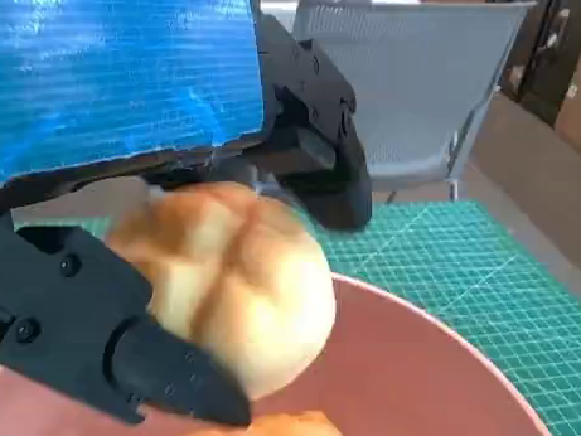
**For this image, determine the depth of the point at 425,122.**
approx. 3.6 ft

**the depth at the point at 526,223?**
approx. 6.0 ft

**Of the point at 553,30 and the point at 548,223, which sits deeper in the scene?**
the point at 553,30

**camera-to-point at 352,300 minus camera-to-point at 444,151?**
approx. -3.1 ft

